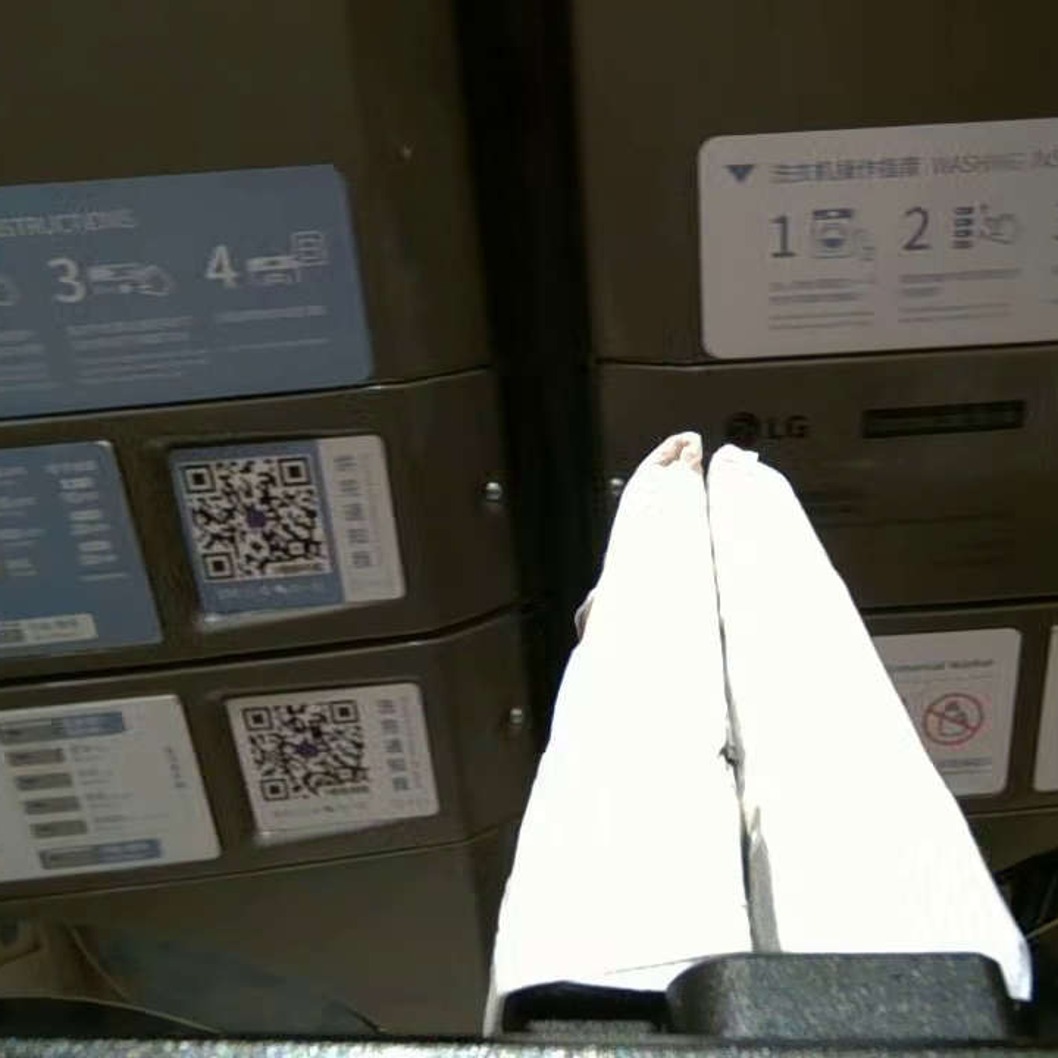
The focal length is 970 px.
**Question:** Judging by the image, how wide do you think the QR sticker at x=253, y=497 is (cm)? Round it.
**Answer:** The true width of the QR sticker at x=253, y=497 is 6 cm.

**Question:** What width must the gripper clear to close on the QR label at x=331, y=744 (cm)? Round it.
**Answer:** The QR label at x=331, y=744 is approximately 10 cm in width.

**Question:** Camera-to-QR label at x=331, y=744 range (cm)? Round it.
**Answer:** From where the picture was taken, the QR label at x=331, y=744 is about 52 cm away.

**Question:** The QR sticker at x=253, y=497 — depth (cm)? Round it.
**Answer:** Judging by eye, the QR sticker at x=253, y=497 is 46 cm from the camera.

